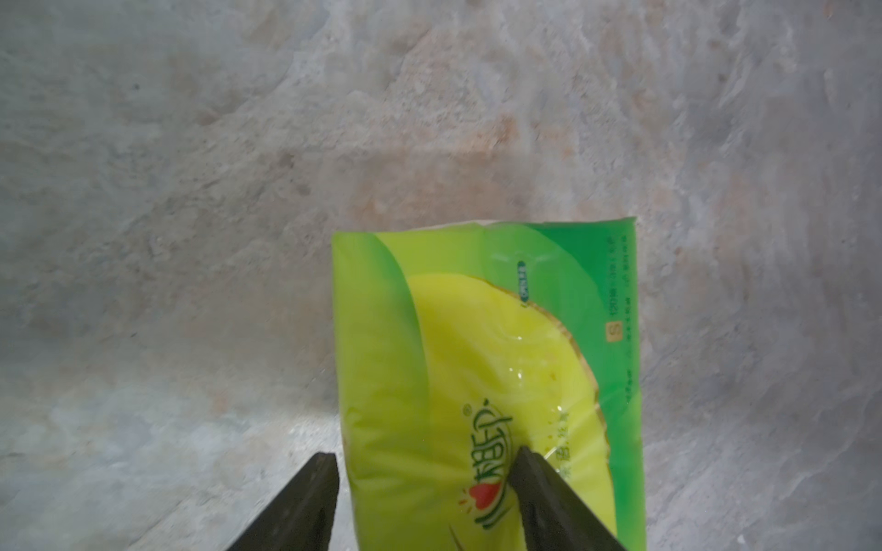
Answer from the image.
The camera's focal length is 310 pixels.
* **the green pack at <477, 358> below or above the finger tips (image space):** above
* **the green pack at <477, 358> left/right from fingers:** right: 1.3cm
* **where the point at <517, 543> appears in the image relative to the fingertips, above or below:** below
